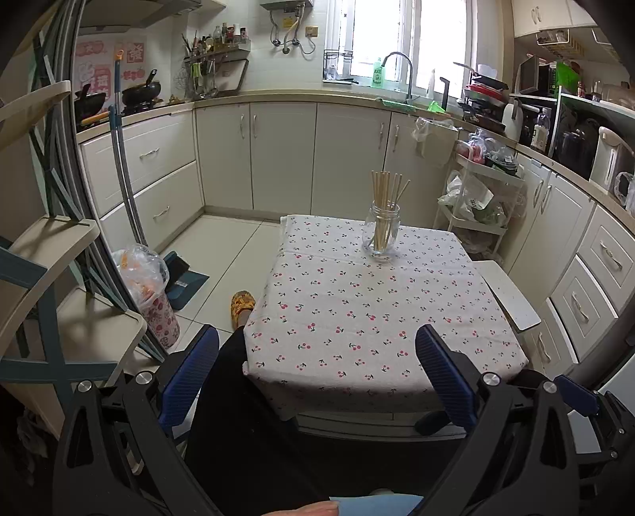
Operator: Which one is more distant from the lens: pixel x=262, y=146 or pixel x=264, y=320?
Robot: pixel x=262, y=146
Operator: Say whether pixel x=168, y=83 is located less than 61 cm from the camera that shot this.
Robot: no
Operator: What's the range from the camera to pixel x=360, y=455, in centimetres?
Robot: 53.4 cm
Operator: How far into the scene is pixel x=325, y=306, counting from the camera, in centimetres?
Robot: 44.4 cm
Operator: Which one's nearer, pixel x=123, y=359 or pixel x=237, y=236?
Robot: pixel x=123, y=359
